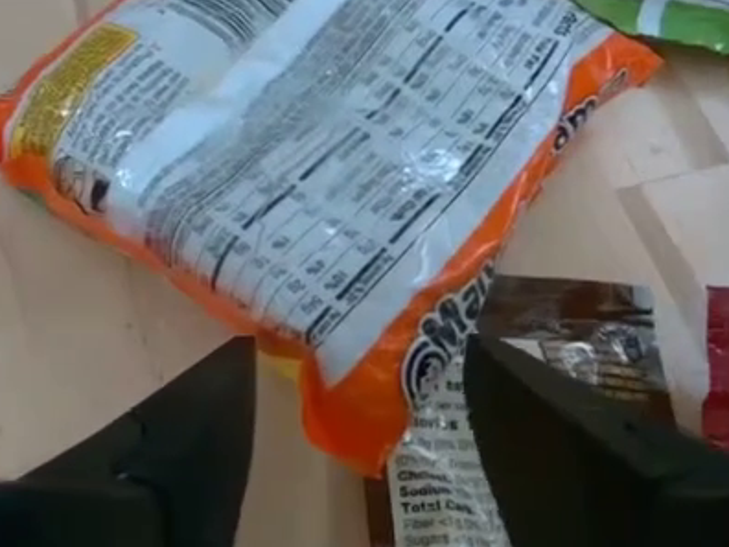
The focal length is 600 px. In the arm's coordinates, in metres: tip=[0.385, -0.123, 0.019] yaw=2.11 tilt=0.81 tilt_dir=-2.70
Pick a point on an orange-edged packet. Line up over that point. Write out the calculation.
Orange-edged packet: pixel (297, 126)
Spot straight below the gripper: (369, 362)
Gap right in the picture ≈ -0.015 m
Gap up in the picture ≈ 0.047 m
Picture right, in the arm's axes = (cos(yaw), sin(yaw)) = (cos(2.11), sin(2.11)) = (-0.513, 0.858)
Picture up, in the arm's axes = (-sin(yaw), cos(yaw)) = (-0.858, -0.513)
Move = gap right × picture right + gap up × picture up = -0.015 × (-0.513, 0.858) + 0.047 × (-0.858, -0.513) = (-0.033, -0.037) m
New position = tip + move = (0.385, -0.123) + (-0.033, -0.037) = (0.352, -0.160) m
Length of the move = √((-0.033)² + (-0.037)²) = 0.050 m
Lined up to begin with (within 0.02 m)? 0.050 ≥ 0.02, so no
